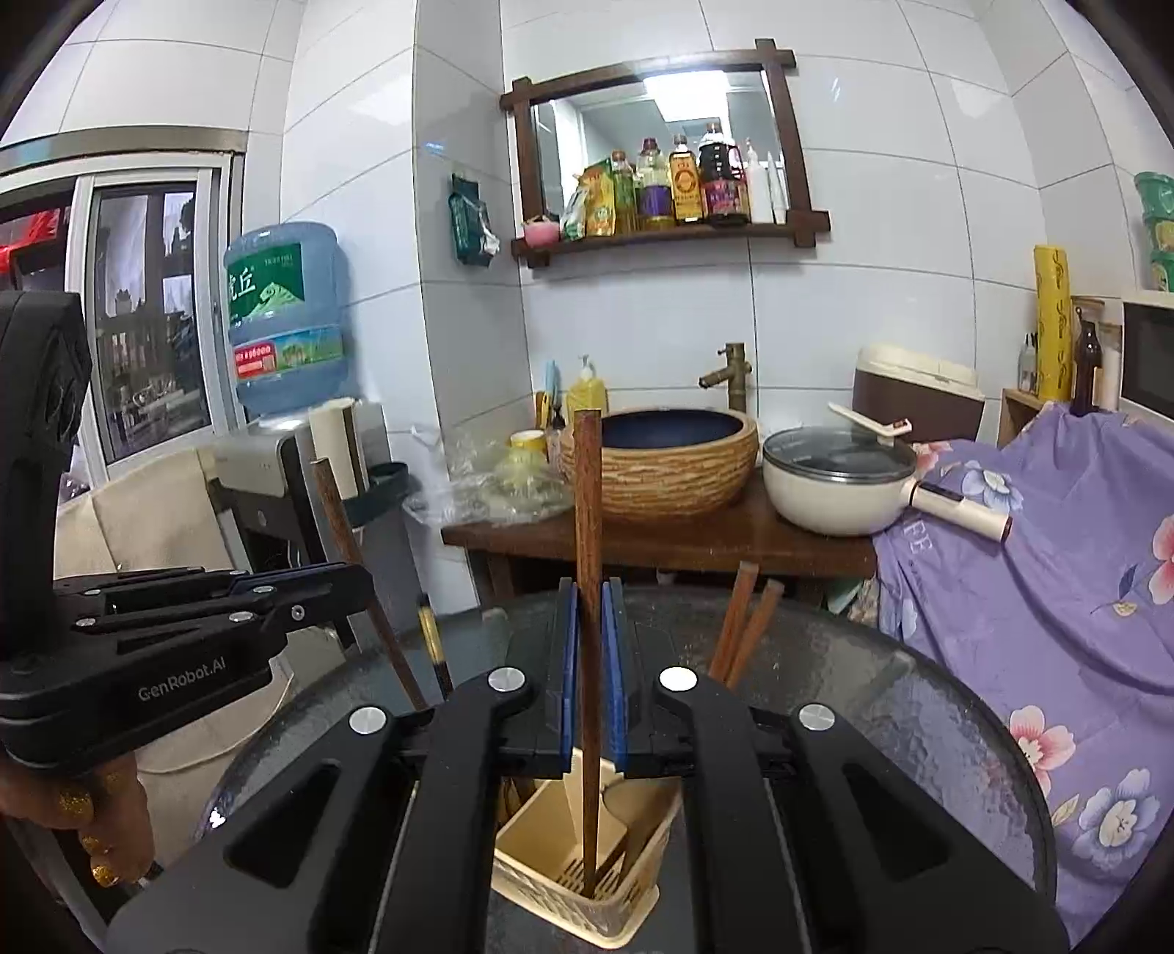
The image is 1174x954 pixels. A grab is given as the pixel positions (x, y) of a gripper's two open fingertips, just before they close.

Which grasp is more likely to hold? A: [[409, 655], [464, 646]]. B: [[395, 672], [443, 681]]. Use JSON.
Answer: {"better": "A", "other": "misses"}

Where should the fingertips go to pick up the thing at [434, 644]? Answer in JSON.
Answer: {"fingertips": [[412, 655], [462, 645]]}

